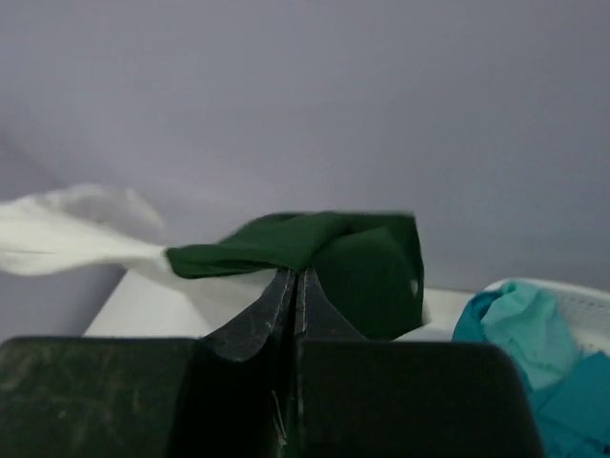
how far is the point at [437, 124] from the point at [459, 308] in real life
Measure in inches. 15.2 in.
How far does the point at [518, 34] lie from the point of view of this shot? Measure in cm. 33.3 cm.
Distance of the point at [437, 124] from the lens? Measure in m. 0.430 m.
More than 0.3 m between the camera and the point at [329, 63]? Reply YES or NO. YES.
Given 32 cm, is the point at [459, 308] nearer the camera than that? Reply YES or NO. NO.
